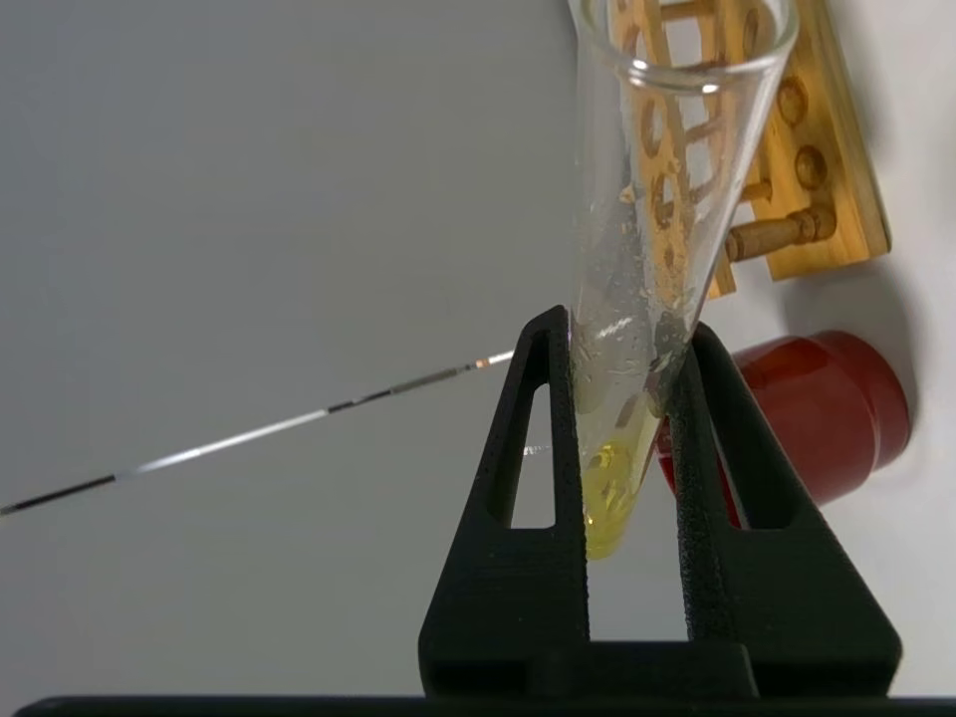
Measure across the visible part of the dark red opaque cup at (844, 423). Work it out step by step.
True size ~ 6.7 cm
Endpoints: (798, 337), (871, 472)
Size in pixels = sqrt((871 - 798)**2 + (472 - 337)**2) = 153 px
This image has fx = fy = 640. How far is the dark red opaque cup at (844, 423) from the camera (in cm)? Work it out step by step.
Depth = focal length * true size / size in pixels = 640 * 6.7 / 153 = 28.0 cm
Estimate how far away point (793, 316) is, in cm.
34.2
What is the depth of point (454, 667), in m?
0.07
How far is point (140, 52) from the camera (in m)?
0.38
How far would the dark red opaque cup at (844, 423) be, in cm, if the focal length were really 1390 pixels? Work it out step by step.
Depth = focal length * true size / size in pixels = 1390 * 6.7 / 153 = 60.9 cm
